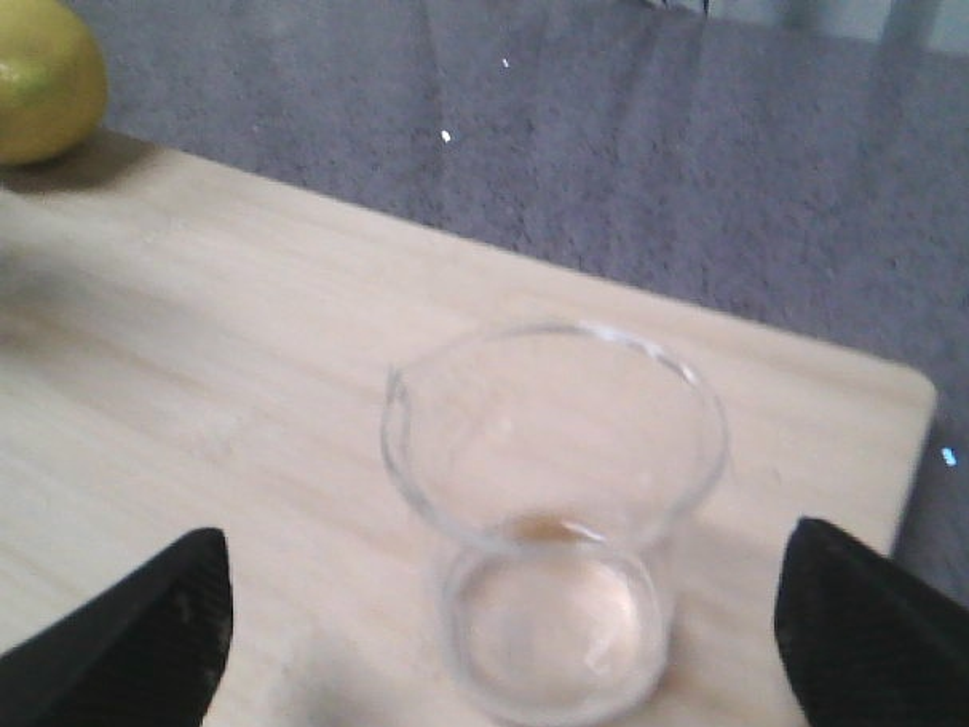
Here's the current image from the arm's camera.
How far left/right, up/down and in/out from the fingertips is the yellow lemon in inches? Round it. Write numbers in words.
left: six inches, up: three inches and forward: eight inches
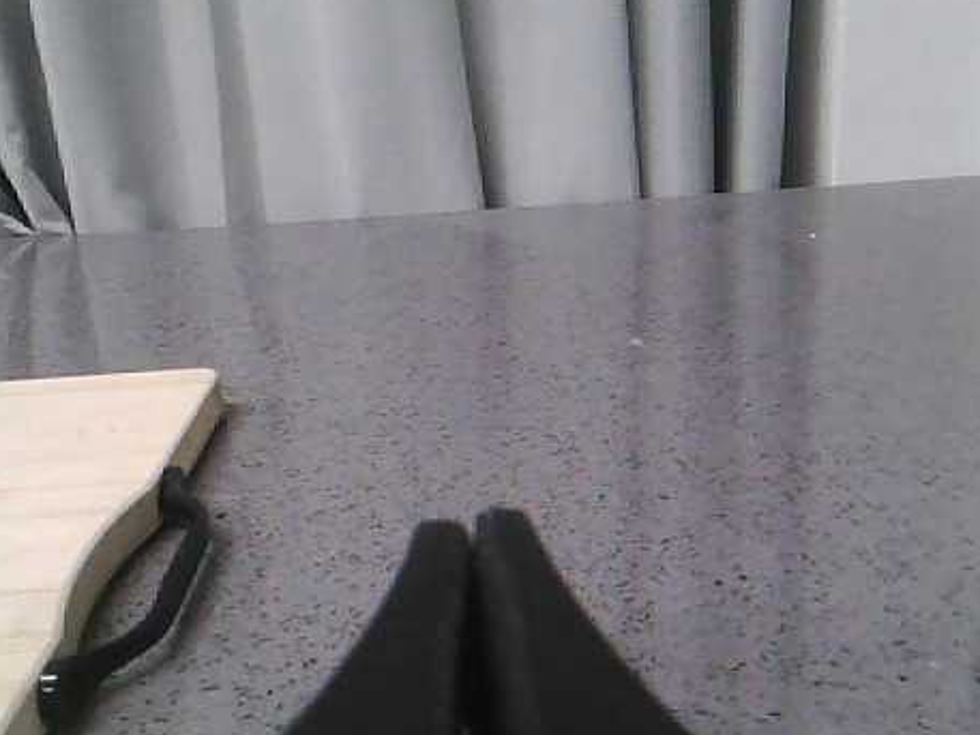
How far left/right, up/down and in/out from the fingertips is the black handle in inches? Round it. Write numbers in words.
left: four inches, down: four inches and forward: four inches
